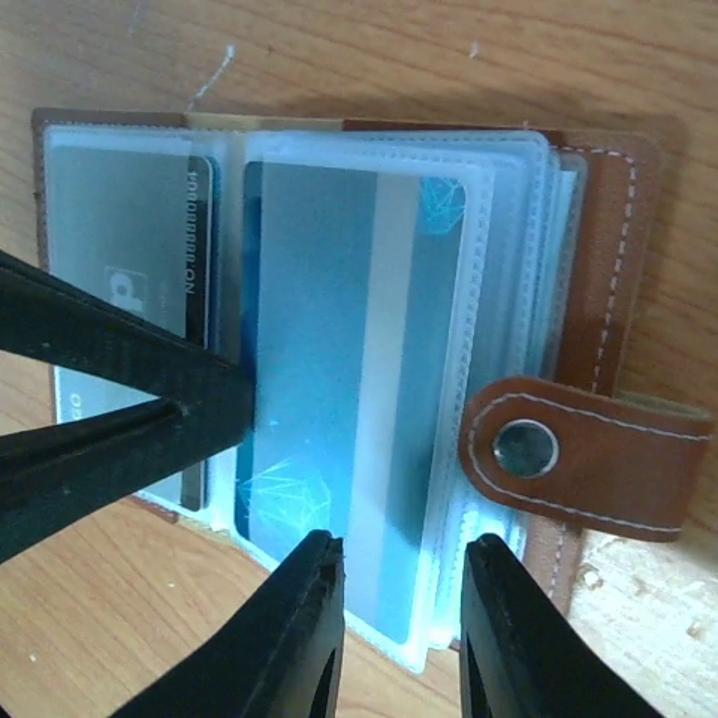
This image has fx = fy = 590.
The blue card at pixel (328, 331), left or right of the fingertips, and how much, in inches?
left 0.6 in
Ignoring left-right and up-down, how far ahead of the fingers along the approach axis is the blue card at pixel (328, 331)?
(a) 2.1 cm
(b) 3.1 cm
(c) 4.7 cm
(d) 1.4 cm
(b) 3.1 cm
